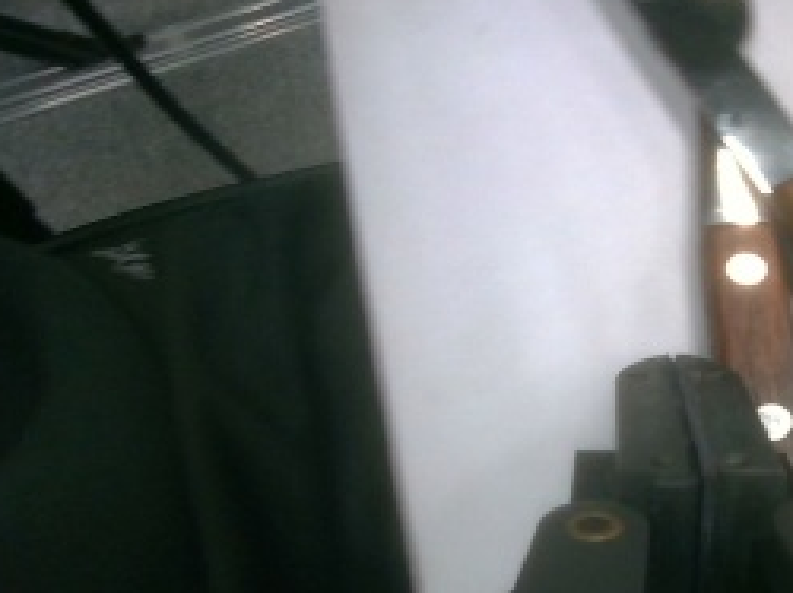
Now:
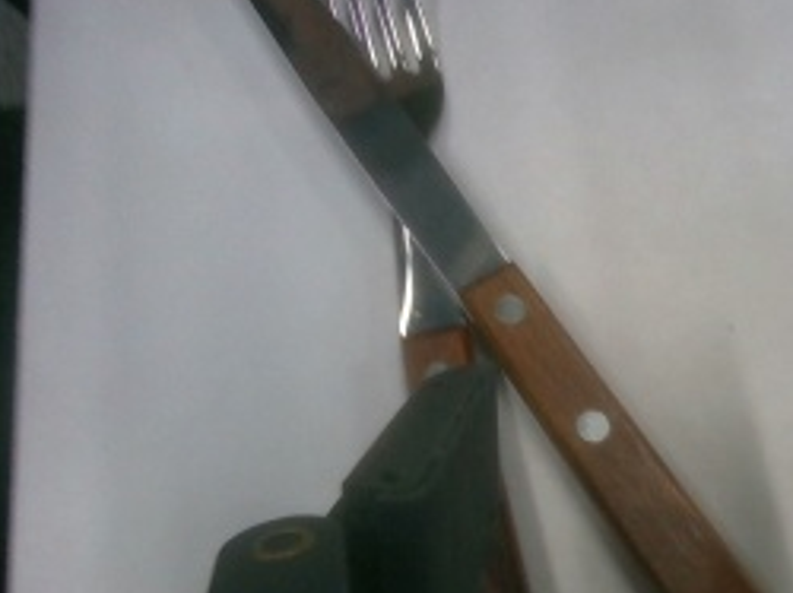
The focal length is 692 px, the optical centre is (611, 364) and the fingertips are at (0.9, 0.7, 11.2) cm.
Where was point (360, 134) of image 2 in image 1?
[675, 31]
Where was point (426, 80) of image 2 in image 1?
out of view
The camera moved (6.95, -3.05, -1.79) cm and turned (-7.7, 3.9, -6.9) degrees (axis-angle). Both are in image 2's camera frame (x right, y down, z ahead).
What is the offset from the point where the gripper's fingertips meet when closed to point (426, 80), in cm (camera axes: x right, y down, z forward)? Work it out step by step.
In image 1: out of view, so can't triangulate
Depth: about 15.4 cm
Right of the camera = (x - centre x) * depth / focal length = (426 - 611) * 15.4 / 692 = -4.1 cm
Down from the camera = (y - centre y) * depth / focal length = (80 - 364) * 15.4 / 692 = -6.3 cm
From the fingertips = (right, down, depth) - fingertips = (-4.1, -6.3, 15.4) - (0.9, 0.7, 11.2) = (-5.0, -7.0, 4.2) cm
Between the fingers? no
